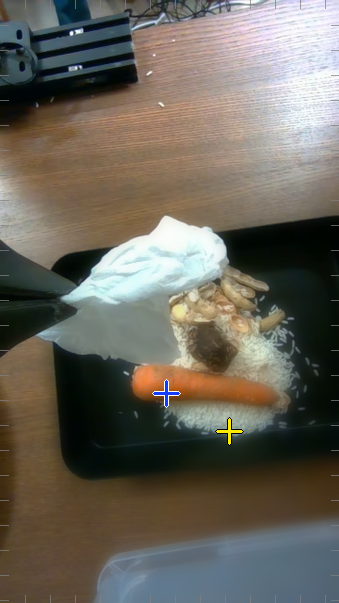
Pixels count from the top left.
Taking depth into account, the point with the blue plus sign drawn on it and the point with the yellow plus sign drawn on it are 7 cm apart.
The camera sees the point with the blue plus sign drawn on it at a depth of 25 cm.
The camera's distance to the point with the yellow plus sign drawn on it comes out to 27 cm.
